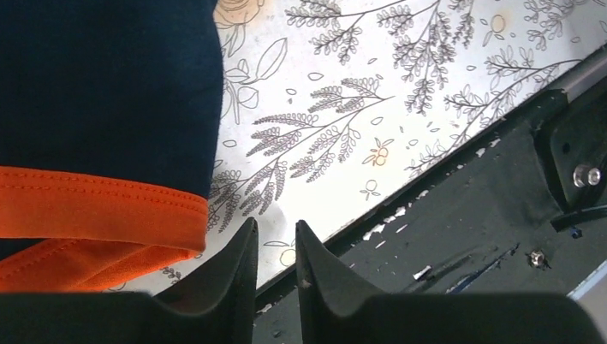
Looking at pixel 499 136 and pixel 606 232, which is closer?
pixel 499 136

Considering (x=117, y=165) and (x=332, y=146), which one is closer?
(x=117, y=165)

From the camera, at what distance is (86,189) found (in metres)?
0.10

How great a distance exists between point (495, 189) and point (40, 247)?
21.1 centimetres

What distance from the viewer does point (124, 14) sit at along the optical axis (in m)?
0.11

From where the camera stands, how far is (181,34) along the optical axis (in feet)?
0.40

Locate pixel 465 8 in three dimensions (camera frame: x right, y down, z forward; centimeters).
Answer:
(8.0, -8.1, 18.8)

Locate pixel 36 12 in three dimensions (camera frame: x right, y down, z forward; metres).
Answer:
(-0.075, -0.045, 0.099)

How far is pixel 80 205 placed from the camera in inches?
4.05

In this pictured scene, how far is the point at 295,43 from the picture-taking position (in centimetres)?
15.7

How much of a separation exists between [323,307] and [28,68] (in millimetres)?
103

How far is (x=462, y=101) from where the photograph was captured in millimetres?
194

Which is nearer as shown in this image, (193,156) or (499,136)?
(193,156)

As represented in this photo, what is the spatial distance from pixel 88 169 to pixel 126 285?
56 millimetres

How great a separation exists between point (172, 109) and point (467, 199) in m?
0.16

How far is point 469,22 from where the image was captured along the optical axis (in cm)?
18.9

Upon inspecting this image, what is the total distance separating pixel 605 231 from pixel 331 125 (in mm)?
202

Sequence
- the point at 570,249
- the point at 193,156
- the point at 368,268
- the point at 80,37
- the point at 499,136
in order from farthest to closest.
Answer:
the point at 570,249
the point at 499,136
the point at 368,268
the point at 193,156
the point at 80,37

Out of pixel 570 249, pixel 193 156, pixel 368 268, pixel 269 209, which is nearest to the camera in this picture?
pixel 193 156

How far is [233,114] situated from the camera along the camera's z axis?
0.15 m

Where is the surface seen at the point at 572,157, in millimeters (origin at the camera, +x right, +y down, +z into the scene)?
(151, -8, 214)

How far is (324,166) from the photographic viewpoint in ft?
0.55

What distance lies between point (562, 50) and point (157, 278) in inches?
9.60
